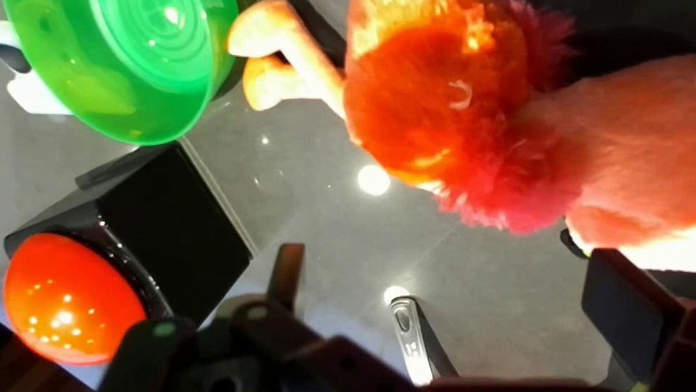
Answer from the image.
[request] Is the point at [620, 98] more remote from the camera than the green bowl located at [123, 33]? True or false?
[reply] false
[request] Measure the straight-line distance from the green bowl located at [123, 33] to the point at [303, 53].
[reply] 124 millimetres
[request] What's the distance to the point at [384, 38] from the camera position?
[reply] 188 millimetres
[request] How much distance lies between the point at [43, 218] and the point at [154, 267], point to point?
[reply] 78 millimetres
